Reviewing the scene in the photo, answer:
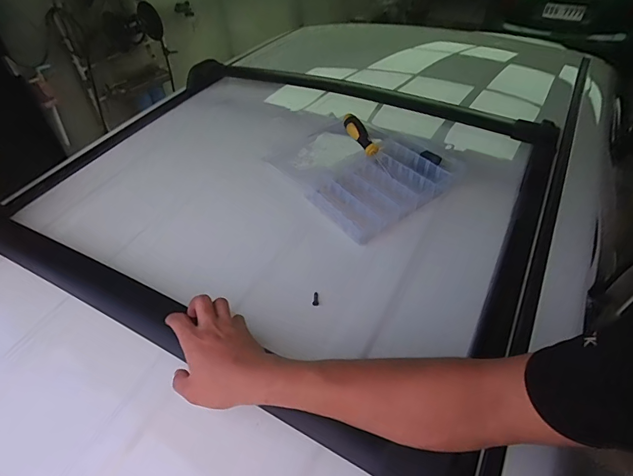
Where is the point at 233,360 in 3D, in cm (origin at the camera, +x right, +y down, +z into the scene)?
(-9.3, 13.7, 43.8)

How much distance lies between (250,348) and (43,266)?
42.1 centimetres

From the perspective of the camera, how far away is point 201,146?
1.028 metres

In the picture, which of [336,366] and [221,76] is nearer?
[336,366]

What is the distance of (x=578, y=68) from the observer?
146.6 cm

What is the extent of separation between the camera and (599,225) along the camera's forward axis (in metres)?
2.195

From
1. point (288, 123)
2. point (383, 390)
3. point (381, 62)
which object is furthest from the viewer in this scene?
point (381, 62)

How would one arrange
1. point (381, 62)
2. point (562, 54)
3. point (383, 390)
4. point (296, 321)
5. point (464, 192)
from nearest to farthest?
point (383, 390), point (464, 192), point (296, 321), point (562, 54), point (381, 62)

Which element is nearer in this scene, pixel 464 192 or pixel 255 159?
pixel 464 192

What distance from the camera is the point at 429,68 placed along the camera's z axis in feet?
6.734

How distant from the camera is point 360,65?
83.56 inches

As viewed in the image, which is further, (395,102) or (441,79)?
(441,79)

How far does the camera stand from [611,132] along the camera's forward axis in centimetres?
180.7

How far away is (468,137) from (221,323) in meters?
0.695

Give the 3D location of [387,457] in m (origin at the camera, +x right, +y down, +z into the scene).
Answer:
(0.077, 0.239, 0.428)

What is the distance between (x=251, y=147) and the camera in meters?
0.966

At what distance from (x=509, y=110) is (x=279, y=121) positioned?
1.497 meters

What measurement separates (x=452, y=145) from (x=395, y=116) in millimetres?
156

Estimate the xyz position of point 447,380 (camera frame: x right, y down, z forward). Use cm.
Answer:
(13.0, 14.1, 38.9)

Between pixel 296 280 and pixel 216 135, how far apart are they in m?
0.450

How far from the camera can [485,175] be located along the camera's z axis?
78.8 cm

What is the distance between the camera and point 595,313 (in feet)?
4.074

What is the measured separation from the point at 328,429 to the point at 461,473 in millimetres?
152
